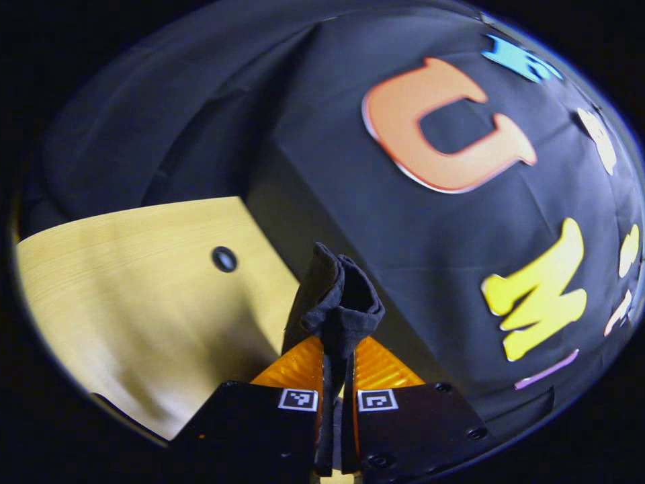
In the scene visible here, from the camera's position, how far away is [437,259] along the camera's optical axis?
0.357 metres

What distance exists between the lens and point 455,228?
0.335 metres

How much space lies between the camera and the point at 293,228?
0.468 metres

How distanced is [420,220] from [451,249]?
3.32 inches

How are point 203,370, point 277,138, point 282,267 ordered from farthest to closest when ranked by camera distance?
1. point 282,267
2. point 277,138
3. point 203,370

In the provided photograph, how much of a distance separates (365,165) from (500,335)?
527 millimetres

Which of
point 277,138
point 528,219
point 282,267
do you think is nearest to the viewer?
point 528,219

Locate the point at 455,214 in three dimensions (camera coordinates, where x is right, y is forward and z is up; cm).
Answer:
(23.7, 33.1, 5.7)

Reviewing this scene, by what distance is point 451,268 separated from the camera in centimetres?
34.9

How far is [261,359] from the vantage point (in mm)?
305

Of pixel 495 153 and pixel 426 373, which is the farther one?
pixel 426 373

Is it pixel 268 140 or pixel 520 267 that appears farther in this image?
pixel 268 140

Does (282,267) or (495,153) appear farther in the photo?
(282,267)

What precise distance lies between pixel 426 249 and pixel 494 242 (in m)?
0.141

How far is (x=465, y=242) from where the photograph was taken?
0.331m

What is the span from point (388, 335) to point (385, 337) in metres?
0.010

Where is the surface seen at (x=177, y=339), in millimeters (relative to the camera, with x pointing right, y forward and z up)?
(-205, 218, -149)

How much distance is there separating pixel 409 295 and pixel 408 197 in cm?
21.6

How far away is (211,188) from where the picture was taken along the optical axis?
54.0cm

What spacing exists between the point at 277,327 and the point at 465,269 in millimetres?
388

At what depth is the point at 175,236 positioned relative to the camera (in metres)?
0.321

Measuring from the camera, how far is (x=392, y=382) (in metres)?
0.073

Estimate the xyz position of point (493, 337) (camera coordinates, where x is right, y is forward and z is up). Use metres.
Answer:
(0.389, 0.333, -0.254)
